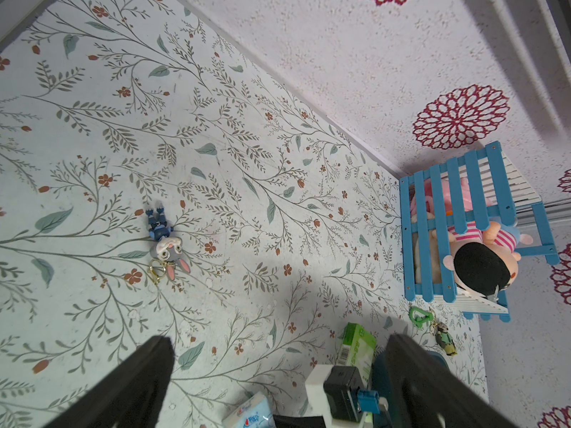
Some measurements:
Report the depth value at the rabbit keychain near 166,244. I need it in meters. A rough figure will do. 0.27 meters
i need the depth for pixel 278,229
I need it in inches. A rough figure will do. 15 inches
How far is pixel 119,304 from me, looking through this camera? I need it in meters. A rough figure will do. 0.25 meters
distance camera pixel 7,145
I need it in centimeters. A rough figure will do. 23 centimeters
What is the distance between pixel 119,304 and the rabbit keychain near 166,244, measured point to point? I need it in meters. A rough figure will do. 0.07 meters
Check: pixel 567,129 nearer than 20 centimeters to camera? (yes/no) no
